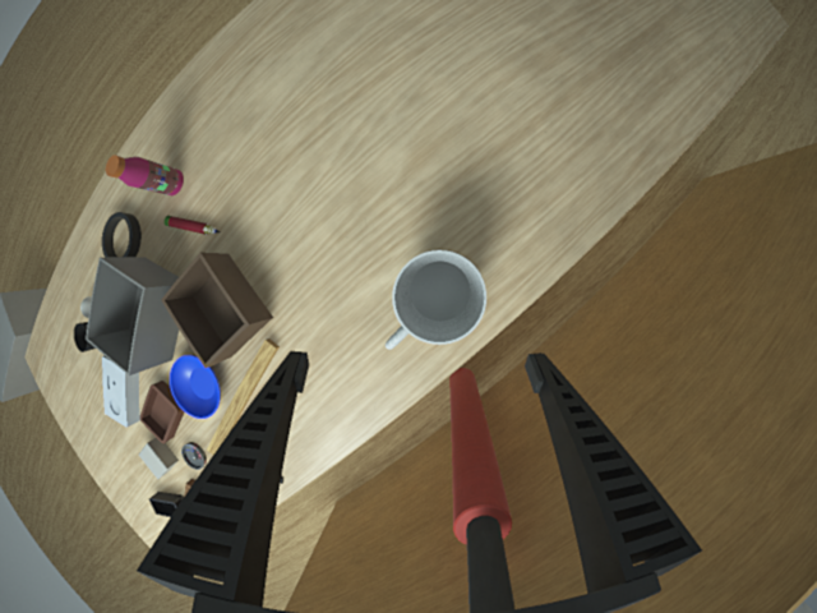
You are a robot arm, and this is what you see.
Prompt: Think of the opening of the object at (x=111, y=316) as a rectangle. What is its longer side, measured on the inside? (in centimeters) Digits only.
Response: 13.0

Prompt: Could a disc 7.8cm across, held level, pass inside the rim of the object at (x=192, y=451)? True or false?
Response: False.

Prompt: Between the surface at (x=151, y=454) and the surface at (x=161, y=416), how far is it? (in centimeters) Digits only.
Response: 7.2

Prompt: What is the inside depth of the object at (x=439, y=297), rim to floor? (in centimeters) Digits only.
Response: 10.9

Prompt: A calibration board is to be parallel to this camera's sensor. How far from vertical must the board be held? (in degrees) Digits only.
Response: 82

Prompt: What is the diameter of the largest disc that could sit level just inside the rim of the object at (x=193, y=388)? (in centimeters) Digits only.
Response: 9.7

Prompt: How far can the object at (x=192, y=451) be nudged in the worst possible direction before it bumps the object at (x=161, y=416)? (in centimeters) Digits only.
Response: 2.7

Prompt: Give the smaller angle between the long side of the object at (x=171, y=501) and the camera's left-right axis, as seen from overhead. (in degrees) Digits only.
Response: 10

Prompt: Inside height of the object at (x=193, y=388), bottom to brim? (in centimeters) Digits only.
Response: 2.4

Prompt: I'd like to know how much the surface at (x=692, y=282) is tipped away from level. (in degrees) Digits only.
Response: 90

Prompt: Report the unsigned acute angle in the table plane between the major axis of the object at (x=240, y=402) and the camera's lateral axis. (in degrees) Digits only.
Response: 55

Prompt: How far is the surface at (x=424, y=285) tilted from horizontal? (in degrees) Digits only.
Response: 0

